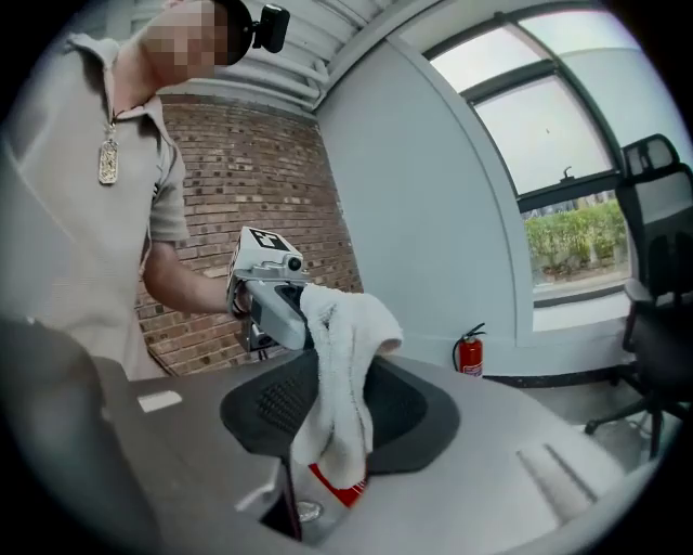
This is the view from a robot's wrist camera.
Tell me the distance between the camera and the surface at [230, 327].
Roughly 72.7cm.
Please determine how far apart the surface at [374, 283] and the surface at [230, 327] are.
Roughly 103.6cm.
the surface at [335, 296] further from lens than the surface at [459, 312]
(yes/no)
No.
Guess how far the surface at [374, 283] is from the lens.
Roughly 131.4cm.
Has the surface at [269, 299] got more than 34cm of space between it and the camera? (yes/no)
No.
Find the distance between the surface at [269, 299] and the surface at [297, 258].
Roughly 8.5cm.
Check if the surface at [415, 330] is closer to camera than the surface at [297, 258]. (yes/no)
No.
